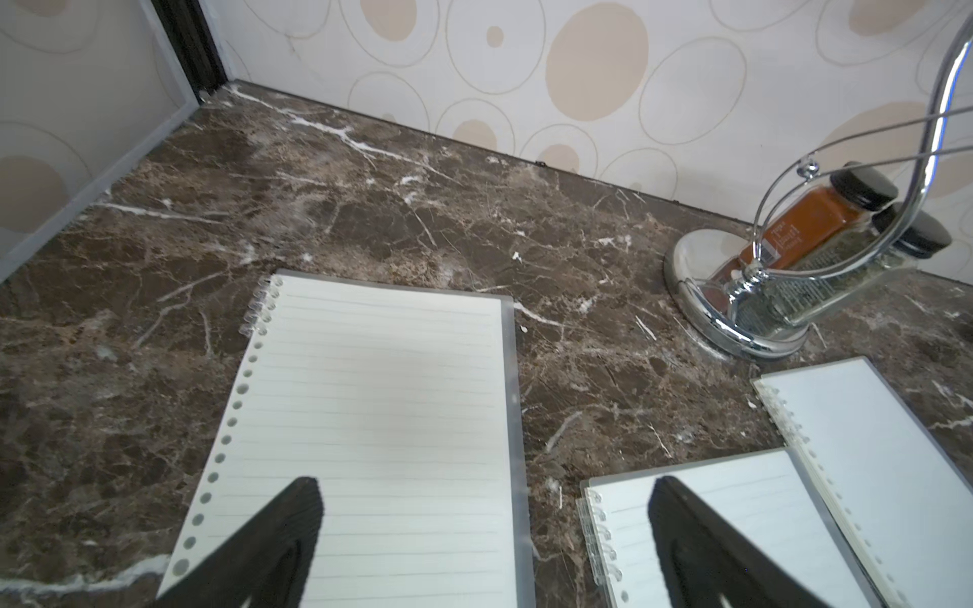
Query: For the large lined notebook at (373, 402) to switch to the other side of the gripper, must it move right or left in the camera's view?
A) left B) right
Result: B
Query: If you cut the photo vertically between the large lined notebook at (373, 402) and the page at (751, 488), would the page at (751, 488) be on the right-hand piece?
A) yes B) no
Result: A
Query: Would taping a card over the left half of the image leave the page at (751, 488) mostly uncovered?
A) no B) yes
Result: B
